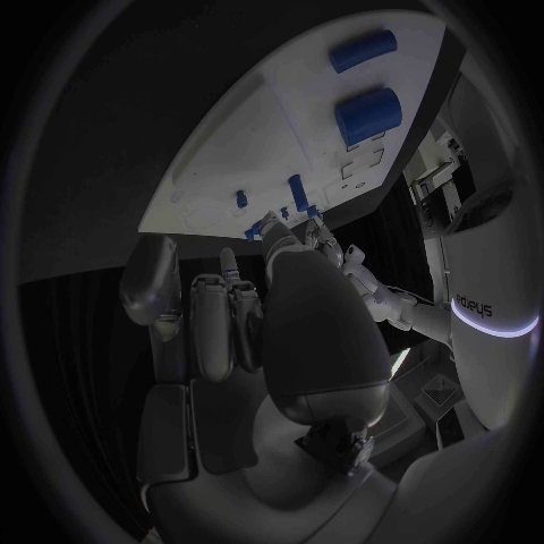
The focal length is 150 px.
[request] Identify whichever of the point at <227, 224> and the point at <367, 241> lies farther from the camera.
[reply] The point at <367, 241>.
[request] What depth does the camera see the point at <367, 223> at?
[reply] 1286 mm.
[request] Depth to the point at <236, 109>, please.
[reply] 80 mm.
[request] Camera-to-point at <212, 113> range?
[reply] 87 mm.
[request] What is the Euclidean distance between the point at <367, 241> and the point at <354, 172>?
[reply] 1396 mm.
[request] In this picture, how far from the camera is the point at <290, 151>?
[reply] 136 mm.
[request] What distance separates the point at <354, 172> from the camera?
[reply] 194 mm.
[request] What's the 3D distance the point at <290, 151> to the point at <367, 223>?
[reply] 1520 mm.
